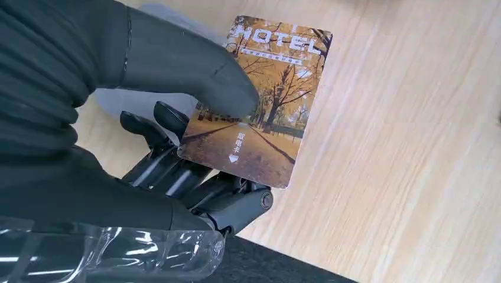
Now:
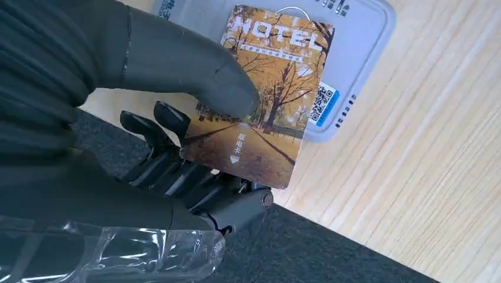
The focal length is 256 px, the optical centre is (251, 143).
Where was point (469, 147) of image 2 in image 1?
[353, 163]
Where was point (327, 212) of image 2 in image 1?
[257, 224]
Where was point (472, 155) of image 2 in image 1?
[356, 169]
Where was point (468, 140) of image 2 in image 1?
[351, 158]
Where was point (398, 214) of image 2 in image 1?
[312, 220]
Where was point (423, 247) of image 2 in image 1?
[334, 245]
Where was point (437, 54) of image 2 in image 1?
[322, 99]
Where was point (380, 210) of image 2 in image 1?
[298, 218]
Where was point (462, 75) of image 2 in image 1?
[340, 112]
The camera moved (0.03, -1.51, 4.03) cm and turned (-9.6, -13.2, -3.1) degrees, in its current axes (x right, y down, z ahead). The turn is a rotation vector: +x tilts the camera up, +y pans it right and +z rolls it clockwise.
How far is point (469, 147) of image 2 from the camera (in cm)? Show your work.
Match in image 1: (353, 163)
Lens distortion: small
Without the rotation = (353, 163) rotated by (9.6, 13.2, 3.1) degrees = (429, 128)
Shift in x = 429 - 469 = -40 px
Pixels from centre = 429 - 251 = 178 px
Depth = (focal length × move right - pixels from centre × move ahead) / shift = (256 × 0.03 - 178 × 4.03) / (-40) = (7.68 - 717.34) / (-40) = -709.66 / (-40) = 17.7 cm
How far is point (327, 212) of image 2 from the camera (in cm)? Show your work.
Match in image 1: (257, 224)
Lens distortion: small
Without the rotation = (257, 224) rotated by (9.6, 13.2, 3.1) degrees = (313, 182)
Shift in y = 182 - 212 = -30 px
Pixels from centre = 182 - 143 = 39 px
Depth = (focal length × move down - pixels from centre × move ahead) / shift = (256 × (-1.51) - 39 × 4.03) / (-30) = (-386.56 - 157.17) / (-30) = -543.73 / (-30) = 18.1 cm
